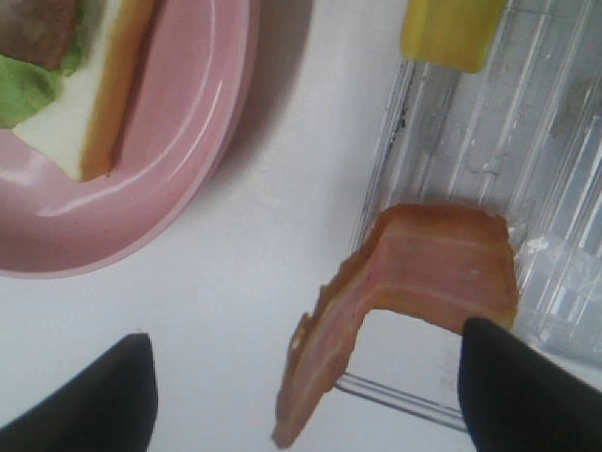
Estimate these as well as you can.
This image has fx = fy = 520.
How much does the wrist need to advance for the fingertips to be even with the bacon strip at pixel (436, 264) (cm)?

7.3 centimetres from the fingertips.

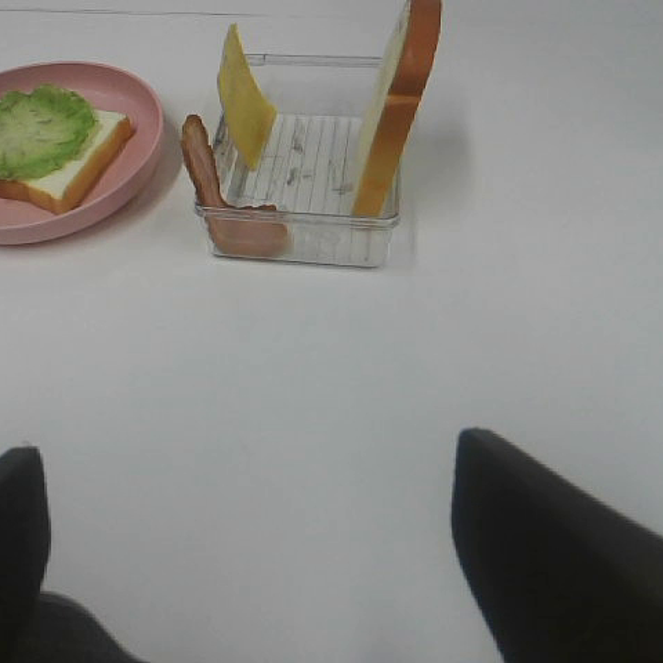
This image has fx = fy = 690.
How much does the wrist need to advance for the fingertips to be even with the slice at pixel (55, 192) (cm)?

40.0 centimetres from the fingertips.

